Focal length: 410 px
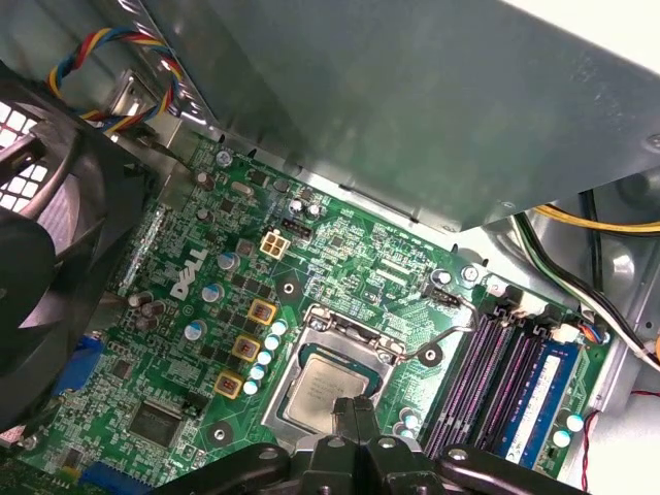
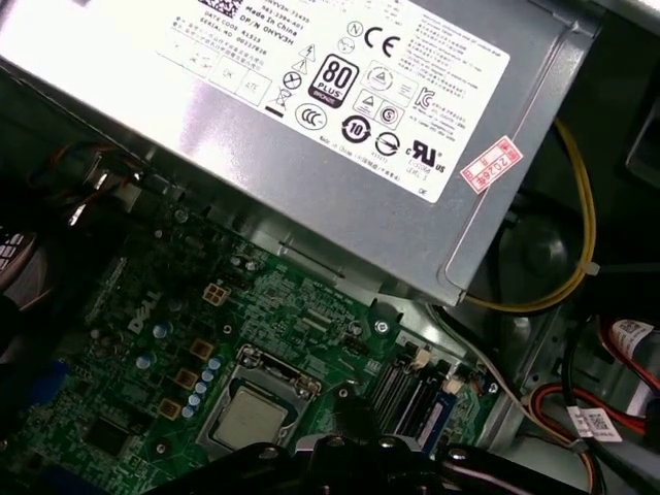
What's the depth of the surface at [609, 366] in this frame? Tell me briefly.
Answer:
Around 24.4 centimetres.
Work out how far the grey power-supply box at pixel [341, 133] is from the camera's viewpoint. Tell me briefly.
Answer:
9.9 centimetres or so.
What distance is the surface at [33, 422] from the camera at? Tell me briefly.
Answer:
Maybe 22.6 centimetres.
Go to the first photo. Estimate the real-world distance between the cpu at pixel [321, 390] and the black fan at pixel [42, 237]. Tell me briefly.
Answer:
roughly 12.9 centimetres
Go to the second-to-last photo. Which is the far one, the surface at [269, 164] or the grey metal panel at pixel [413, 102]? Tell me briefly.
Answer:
The surface at [269, 164] sits farther back.
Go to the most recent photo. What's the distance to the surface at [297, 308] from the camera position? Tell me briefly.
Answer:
23.7 centimetres or so.
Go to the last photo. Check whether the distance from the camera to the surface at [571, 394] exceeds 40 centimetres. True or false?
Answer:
False
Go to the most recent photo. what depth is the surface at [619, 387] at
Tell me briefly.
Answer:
It's 24.3 centimetres away.
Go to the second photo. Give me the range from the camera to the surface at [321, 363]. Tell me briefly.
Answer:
23.6 centimetres, roughly.
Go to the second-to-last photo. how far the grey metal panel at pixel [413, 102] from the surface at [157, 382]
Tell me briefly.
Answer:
About 17.0 centimetres apart.
